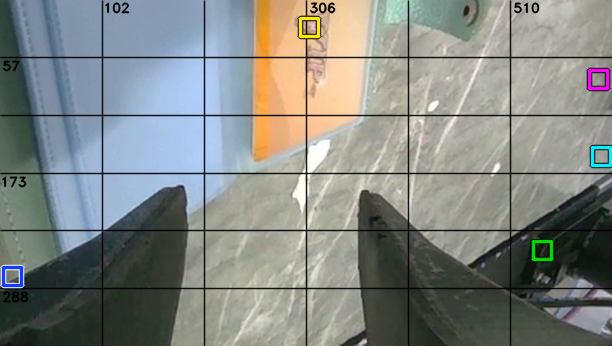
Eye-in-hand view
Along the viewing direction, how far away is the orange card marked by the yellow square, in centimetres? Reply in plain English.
Measured from the camera, the orange card marked by the yellow square is 21.4 centimetres away.

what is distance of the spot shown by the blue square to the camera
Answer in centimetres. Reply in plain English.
In camera coordinates, the spot shown by the blue square has a depth of 19.0 centimetres.

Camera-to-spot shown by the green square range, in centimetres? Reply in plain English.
The distance between the lens and the spot shown by the green square is 51.2 centimetres.

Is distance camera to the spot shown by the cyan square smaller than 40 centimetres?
no

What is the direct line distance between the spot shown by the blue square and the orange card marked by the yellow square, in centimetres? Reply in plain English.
The segment joining the spot shown by the blue square and the orange card marked by the yellow square has a length of 12.1 centimetres.

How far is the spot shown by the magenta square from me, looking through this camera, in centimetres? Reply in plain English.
The distance from the camera to the spot shown by the magenta square is 46.3 centimetres.

